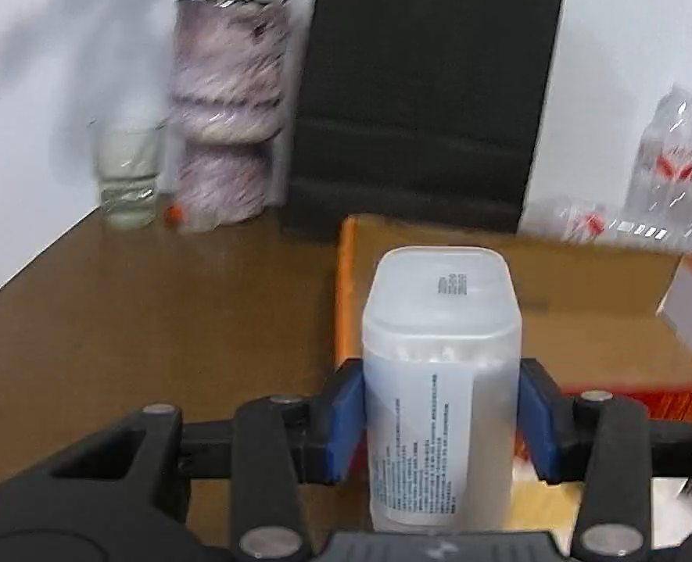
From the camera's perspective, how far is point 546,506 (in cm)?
21.8

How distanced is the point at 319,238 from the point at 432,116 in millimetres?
177

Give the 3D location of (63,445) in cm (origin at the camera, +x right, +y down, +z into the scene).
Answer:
(-17.3, 10.0, 31.6)

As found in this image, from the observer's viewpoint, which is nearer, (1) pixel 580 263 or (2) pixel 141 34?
(1) pixel 580 263

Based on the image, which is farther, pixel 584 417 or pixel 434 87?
pixel 434 87

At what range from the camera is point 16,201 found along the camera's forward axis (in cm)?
77.8

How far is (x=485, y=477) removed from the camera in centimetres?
12.9

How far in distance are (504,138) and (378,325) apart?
0.507 m

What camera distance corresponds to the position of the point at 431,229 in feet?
1.643

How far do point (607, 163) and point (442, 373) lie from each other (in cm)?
68.2

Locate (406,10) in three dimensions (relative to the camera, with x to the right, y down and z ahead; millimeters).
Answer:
(55, -271, 541)

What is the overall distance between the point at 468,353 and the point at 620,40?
67.4cm

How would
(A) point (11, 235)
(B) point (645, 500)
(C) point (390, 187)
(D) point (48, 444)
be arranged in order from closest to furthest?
(B) point (645, 500) < (D) point (48, 444) < (C) point (390, 187) < (A) point (11, 235)

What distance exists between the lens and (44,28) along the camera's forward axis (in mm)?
674

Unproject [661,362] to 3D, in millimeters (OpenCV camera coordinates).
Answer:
(270, 76, 451)

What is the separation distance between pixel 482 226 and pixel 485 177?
0.054 meters

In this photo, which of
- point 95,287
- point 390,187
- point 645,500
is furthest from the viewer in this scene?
point 390,187

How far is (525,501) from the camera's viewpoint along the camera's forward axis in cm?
22.1

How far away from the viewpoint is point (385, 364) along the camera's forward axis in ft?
0.406

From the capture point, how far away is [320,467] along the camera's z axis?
104 mm

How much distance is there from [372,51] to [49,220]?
1.768 ft

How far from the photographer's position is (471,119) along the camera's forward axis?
0.577 m
